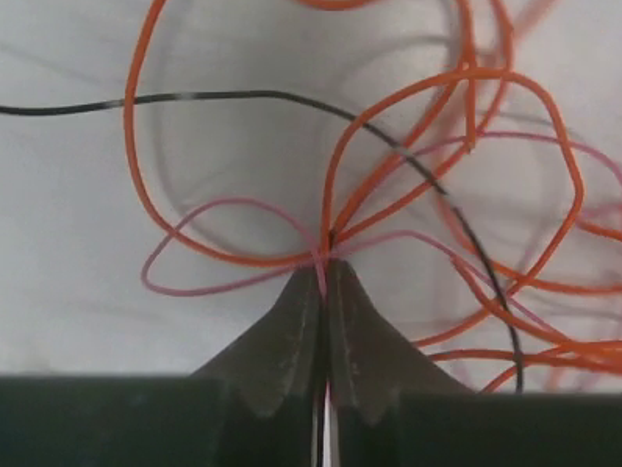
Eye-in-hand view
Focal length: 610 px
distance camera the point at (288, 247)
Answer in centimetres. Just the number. 16
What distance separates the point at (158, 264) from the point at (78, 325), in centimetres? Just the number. 3
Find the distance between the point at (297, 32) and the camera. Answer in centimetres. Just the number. 14
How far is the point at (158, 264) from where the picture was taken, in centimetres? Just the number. 16
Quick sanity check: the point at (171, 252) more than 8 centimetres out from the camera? Yes.
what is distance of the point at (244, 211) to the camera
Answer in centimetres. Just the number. 15
